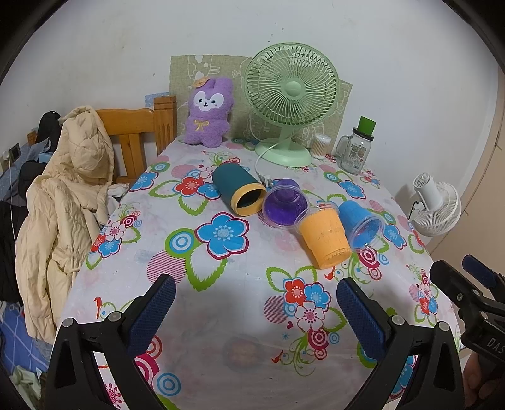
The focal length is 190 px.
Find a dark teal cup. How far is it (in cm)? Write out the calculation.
Location: (237, 189)
Edge pixels: (226, 202), (251, 174)
Size in pixels = √((251 − 226)² + (202 − 174)²) = 38 px
True size ≈ 6.4 cm
Depth = focal length × true size / size in pixels = 190 × 6.4 / 38 = 32.0 cm
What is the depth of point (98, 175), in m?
0.516
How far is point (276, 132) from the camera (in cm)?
61.0
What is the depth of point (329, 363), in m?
0.171
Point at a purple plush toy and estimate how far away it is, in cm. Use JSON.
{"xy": [208, 114], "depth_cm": 47.3}
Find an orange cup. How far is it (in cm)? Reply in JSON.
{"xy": [325, 238], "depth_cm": 25.4}
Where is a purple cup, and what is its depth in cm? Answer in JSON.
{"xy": [286, 202], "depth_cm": 37.0}
